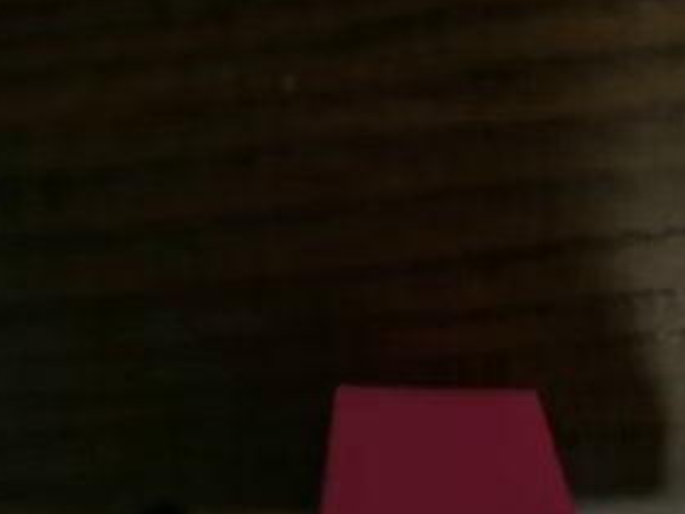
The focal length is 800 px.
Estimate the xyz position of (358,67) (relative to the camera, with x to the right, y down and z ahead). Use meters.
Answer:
(0.002, -0.021, 0.087)

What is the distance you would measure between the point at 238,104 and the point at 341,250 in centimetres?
2.0

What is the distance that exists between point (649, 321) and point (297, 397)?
0.148 feet

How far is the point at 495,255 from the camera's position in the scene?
3.68 inches

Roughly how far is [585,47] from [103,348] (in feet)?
0.22

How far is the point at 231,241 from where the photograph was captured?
9.5 cm

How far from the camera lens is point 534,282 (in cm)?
9.4

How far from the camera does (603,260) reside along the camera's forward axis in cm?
9.3

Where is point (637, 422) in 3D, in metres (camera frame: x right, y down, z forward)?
(0.039, 0.022, 0.100)

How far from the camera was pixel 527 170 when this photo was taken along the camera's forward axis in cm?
9.0

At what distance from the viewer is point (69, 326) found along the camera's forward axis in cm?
10.0

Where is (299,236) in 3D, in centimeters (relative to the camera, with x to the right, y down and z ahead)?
(-0.5, -0.2, 9.4)

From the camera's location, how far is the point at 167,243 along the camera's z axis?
96 mm

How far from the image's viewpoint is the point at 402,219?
0.304 feet

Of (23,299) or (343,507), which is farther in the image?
(23,299)

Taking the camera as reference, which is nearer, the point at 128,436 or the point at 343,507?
the point at 343,507

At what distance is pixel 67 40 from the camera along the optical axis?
8.8cm

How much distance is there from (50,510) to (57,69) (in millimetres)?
58

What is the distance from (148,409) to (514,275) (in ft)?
0.16

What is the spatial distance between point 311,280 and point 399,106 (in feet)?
0.08
